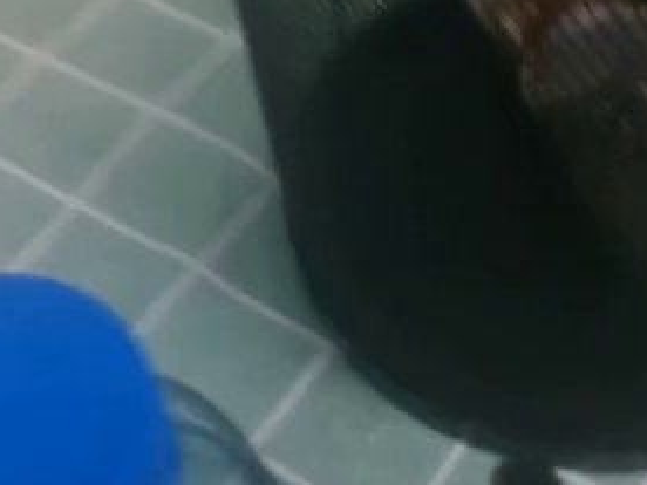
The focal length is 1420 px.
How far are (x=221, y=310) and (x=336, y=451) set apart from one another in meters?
0.058

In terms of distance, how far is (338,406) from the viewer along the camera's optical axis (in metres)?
0.391

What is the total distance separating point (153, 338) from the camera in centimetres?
40.9

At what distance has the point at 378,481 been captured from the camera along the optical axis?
0.376 m

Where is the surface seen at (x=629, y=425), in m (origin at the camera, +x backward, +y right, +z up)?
(-0.359, 0.078, -0.047)

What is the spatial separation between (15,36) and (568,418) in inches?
9.33

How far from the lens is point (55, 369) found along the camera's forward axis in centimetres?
16.2

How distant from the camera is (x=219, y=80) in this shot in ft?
1.535

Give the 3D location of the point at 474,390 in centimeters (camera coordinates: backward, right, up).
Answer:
(-36.8, 3.9, -3.9)

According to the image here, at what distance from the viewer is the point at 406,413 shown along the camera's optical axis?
0.387 metres

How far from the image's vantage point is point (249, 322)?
0.410m

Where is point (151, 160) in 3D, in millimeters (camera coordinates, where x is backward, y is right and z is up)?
(-449, -54, 25)

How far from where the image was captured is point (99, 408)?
0.159 m

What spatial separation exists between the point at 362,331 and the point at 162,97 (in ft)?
0.410

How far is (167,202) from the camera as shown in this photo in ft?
1.440

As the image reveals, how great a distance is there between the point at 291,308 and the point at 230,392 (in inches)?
1.28

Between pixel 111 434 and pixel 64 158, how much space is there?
304mm
